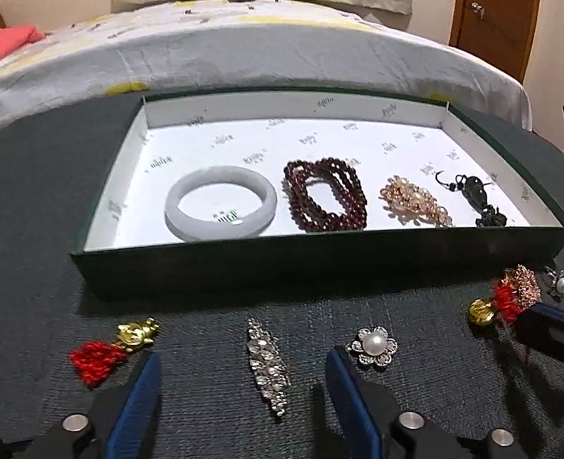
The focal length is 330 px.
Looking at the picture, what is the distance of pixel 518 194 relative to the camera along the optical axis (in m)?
0.24

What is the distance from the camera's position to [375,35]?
1.628 ft

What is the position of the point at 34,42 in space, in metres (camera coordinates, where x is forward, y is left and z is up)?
(1.017, 1.071, 0.919)

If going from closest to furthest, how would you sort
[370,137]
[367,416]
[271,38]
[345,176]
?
[367,416] < [345,176] < [370,137] < [271,38]

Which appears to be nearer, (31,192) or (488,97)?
(31,192)

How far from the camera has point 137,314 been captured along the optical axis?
0.15 m

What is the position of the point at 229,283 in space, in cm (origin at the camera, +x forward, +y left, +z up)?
(15.5, 2.5, -2.6)

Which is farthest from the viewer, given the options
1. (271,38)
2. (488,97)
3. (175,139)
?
(488,97)

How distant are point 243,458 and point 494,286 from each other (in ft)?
0.58

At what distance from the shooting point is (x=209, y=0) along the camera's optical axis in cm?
143.2

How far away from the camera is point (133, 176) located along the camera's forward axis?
23.2cm

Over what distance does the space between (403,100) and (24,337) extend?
1.262 ft

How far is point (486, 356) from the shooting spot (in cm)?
14.0

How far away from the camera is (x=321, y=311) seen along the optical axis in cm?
15.6

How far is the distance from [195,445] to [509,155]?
326 millimetres

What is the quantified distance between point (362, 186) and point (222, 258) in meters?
0.14

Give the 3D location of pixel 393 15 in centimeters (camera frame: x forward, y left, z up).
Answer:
(165.8, -71.7, 133.3)

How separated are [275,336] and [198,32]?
51.5cm

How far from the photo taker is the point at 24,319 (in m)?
0.14

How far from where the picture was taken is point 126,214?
19.8cm

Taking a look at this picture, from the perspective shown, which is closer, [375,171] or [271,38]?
[375,171]

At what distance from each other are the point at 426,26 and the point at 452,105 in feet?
6.50

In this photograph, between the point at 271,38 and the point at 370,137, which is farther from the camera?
the point at 271,38
